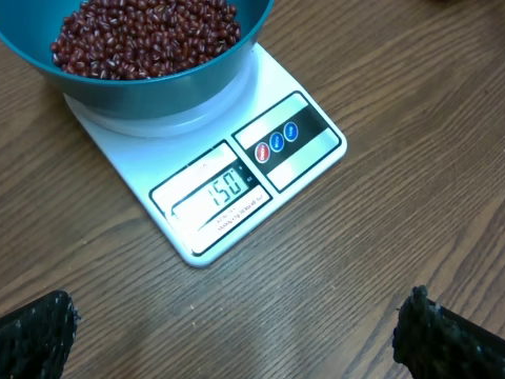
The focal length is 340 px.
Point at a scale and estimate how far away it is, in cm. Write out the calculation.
Position in the image: (216, 162)
Edges: (129, 187), (283, 69)
Size in the image = sqrt((283 - 129)^2 + (187 - 69)^2) = 194 px
Real size: about 14.9 cm
Depth = focal length * real size / size in the image = 340 * 14.9 / 194 = 26.1 cm
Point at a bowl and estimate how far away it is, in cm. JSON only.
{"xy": [24, 20], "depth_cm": 20.7}
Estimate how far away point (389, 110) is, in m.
0.294
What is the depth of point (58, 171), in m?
0.254
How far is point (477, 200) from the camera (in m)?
0.269
